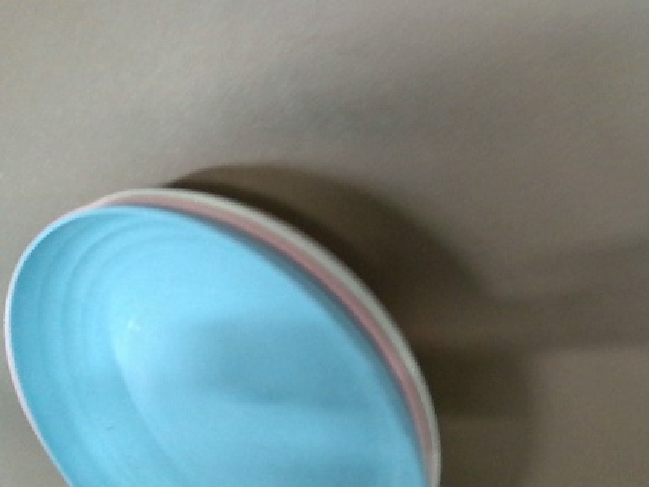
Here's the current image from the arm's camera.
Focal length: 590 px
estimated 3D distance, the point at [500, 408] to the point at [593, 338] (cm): 4.6
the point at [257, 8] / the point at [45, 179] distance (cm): 13.6
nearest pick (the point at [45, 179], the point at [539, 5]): point at [539, 5]
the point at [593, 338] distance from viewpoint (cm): 19.1
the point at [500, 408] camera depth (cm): 21.6
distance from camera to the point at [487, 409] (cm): 21.8
